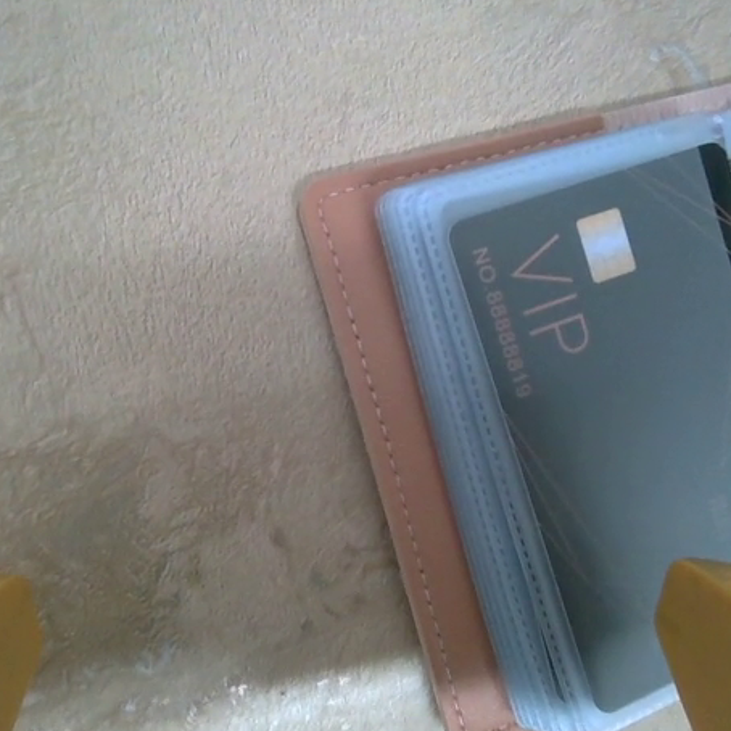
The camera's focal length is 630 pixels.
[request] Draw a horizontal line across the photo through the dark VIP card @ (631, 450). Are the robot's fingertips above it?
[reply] no
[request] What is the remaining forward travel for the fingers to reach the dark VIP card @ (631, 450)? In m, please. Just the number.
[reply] 0.020
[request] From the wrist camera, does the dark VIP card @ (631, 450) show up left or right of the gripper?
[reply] right
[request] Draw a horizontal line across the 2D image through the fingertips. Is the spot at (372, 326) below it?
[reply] no
